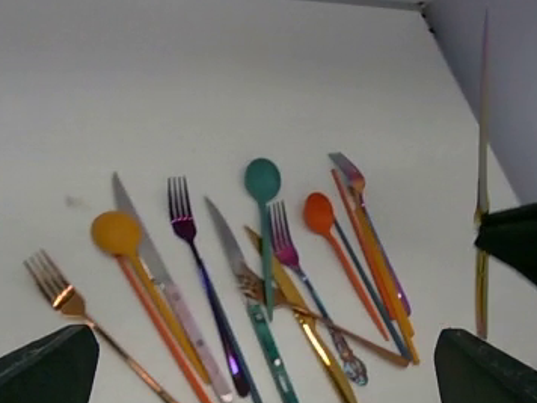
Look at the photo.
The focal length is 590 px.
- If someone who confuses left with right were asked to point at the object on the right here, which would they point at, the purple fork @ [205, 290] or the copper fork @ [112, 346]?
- the copper fork
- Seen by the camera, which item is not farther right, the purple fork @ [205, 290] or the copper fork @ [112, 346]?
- the copper fork
